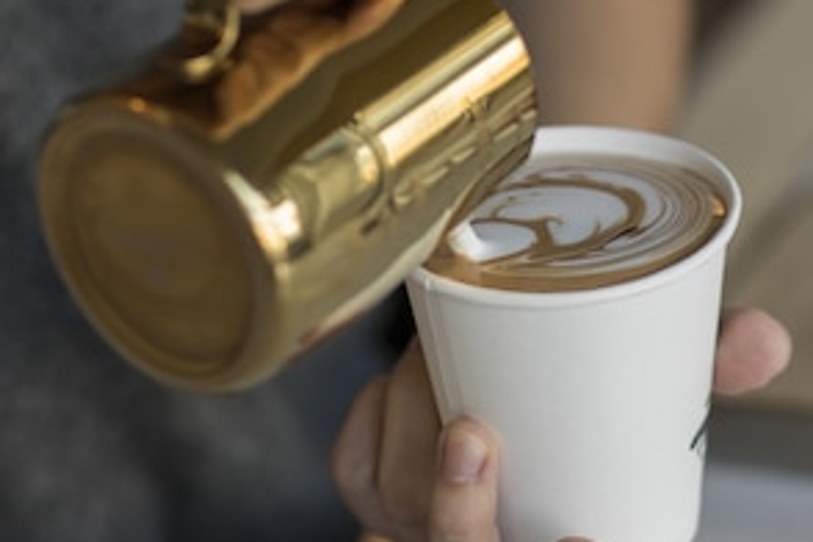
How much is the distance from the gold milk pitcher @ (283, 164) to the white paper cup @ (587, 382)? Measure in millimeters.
roughly 119 mm

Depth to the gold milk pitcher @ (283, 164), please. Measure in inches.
roughly 29.8 in

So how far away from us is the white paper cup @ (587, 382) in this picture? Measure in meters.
roughly 0.841 m

